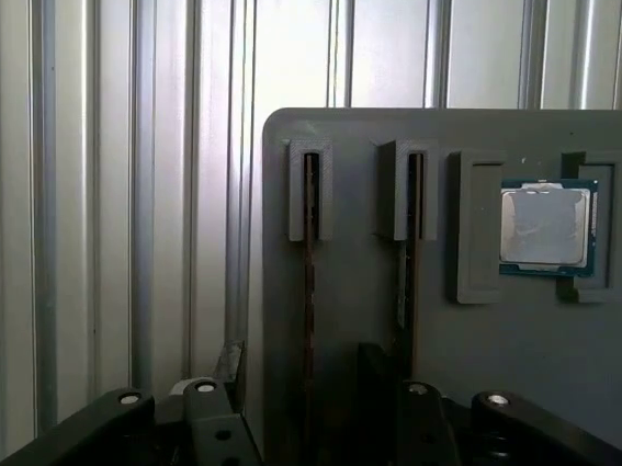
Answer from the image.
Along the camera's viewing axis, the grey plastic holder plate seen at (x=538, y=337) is 6.9 in out.
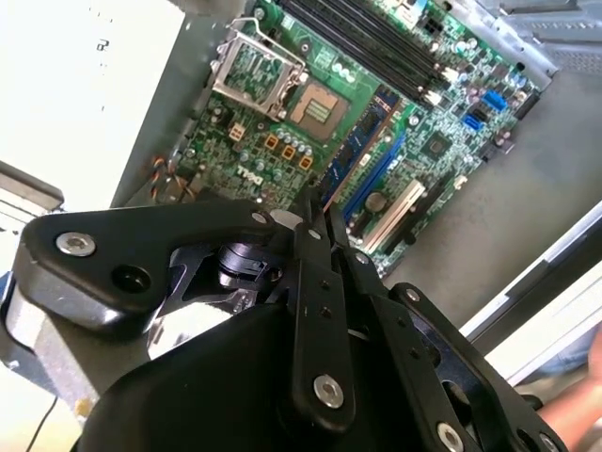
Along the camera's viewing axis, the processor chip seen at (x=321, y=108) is 12.8 in out.
